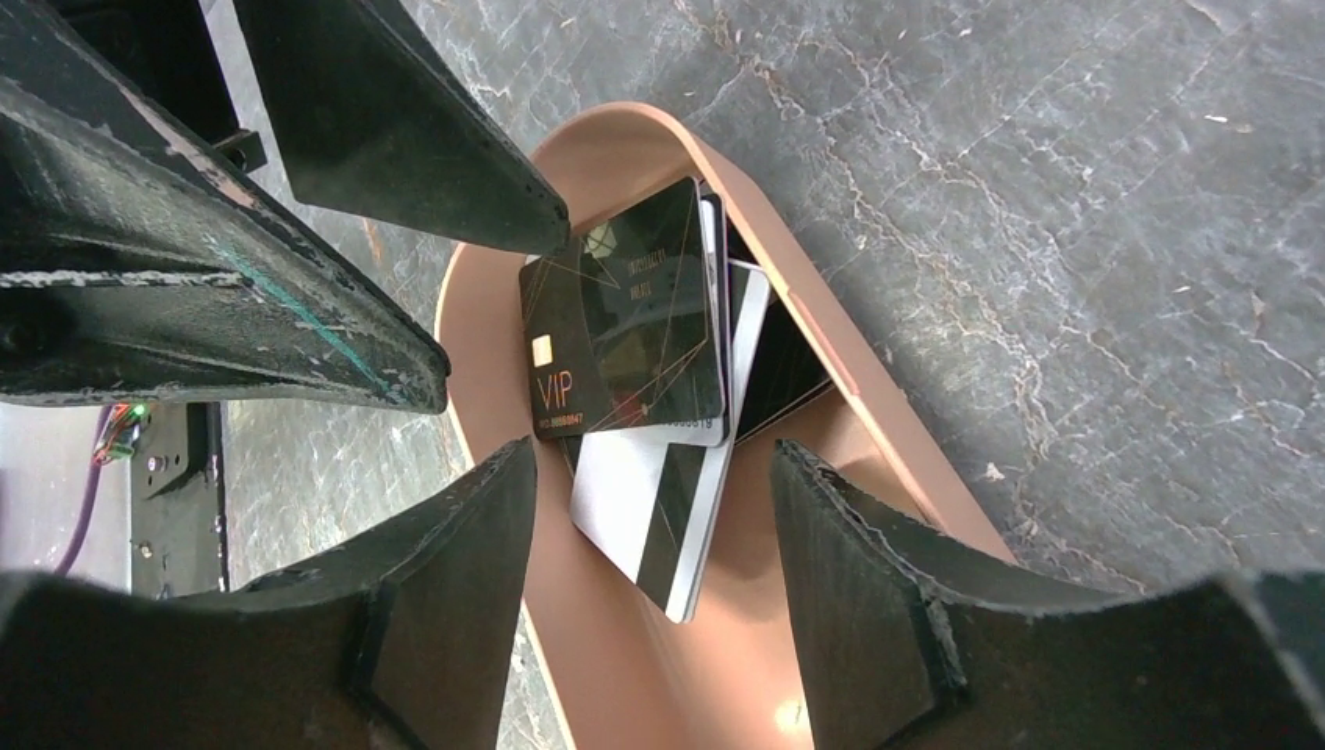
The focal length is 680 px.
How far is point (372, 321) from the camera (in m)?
0.107
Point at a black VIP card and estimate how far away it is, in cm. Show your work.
Position in the image: (614, 296)
Edges: (604, 222), (631, 425)
Span in the image = √((631 - 604)² + (425 - 222)²) = 205 px
True span ≈ 5.4 cm
Distance from the camera = focal length · true span / span in the image = 680 · 5.4 / 205 = 17.9 cm
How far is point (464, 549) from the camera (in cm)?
9.4
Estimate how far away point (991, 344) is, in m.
0.152
